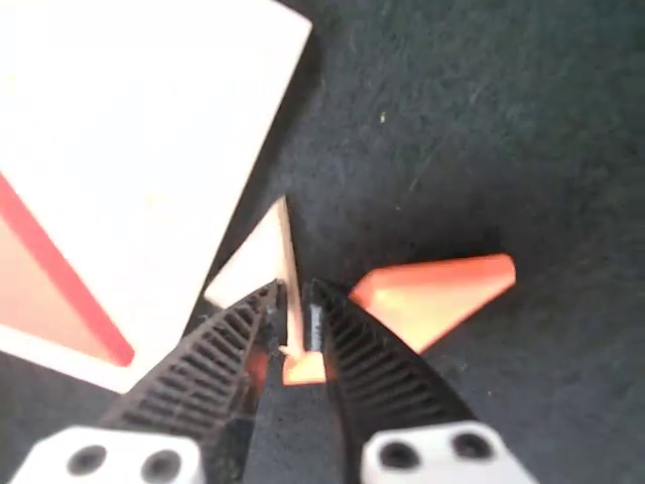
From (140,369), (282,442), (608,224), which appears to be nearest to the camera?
(608,224)

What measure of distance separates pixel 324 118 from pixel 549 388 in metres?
0.115

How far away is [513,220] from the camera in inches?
4.75

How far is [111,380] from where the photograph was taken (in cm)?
15.0

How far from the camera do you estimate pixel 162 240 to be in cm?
12.5

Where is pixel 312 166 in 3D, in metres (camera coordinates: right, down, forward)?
(-0.001, -0.017, 0.115)

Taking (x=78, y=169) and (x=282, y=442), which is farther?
(x=282, y=442)

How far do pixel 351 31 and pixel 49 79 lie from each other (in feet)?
0.227

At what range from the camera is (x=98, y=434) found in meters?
0.079

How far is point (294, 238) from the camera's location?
126 mm

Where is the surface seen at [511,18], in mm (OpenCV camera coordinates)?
(41, -46, 98)

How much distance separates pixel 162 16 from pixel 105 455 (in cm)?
8.5

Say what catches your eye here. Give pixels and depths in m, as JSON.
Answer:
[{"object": "pale triangle", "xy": [253, 266], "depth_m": 0.129}]

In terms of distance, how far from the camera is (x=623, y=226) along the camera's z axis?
0.121 metres

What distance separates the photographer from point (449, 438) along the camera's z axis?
0.255ft

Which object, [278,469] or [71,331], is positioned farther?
[278,469]

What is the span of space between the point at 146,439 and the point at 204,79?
74 mm

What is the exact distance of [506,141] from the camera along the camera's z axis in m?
0.111
